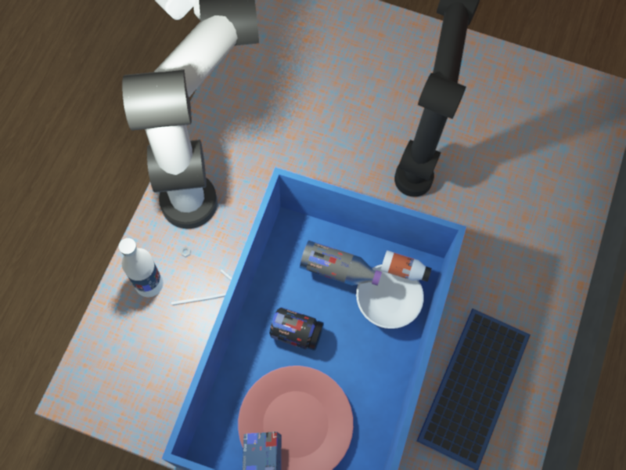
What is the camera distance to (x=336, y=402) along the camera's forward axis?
157.3 cm

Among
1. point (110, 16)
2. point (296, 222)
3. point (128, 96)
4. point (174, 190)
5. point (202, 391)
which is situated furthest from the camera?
point (110, 16)

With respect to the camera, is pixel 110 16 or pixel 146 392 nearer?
pixel 146 392

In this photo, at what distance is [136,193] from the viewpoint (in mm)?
2554

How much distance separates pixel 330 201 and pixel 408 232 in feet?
0.571

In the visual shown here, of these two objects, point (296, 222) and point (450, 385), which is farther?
point (296, 222)

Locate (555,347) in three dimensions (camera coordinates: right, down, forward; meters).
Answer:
(0.505, 0.234, 1.638)

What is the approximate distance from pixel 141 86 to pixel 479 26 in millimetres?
1804

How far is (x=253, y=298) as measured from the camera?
1662mm

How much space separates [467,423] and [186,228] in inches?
28.20

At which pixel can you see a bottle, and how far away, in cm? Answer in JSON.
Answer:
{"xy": [337, 265], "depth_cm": 158.8}

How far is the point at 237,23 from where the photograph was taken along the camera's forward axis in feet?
4.739

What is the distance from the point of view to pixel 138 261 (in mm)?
1502

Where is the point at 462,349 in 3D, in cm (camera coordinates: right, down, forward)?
(30.7, 23.6, 161.5)

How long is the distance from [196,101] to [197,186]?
35.2 centimetres

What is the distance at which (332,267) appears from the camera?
1590 mm

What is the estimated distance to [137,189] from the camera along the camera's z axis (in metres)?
2.559

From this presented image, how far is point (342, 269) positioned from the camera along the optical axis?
1587 mm
